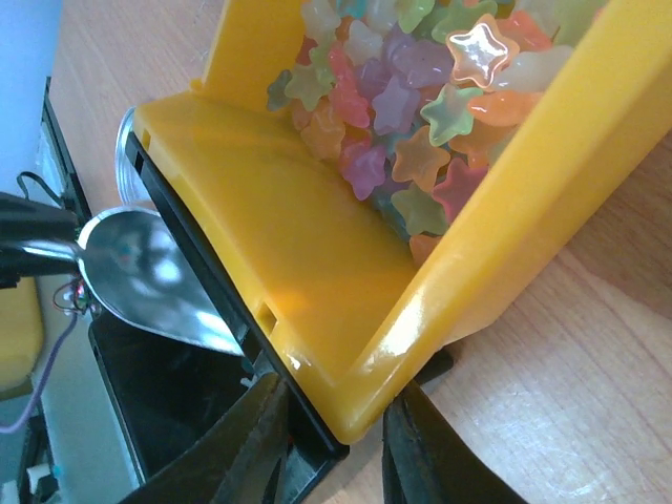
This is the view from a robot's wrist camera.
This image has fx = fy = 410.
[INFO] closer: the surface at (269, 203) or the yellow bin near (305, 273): The yellow bin near (305, 273).
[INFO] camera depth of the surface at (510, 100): 11.7 cm.
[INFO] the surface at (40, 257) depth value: 17.3 cm.
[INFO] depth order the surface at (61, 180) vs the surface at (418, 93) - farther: The surface at (61, 180).
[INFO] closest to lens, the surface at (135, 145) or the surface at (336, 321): The surface at (336, 321).
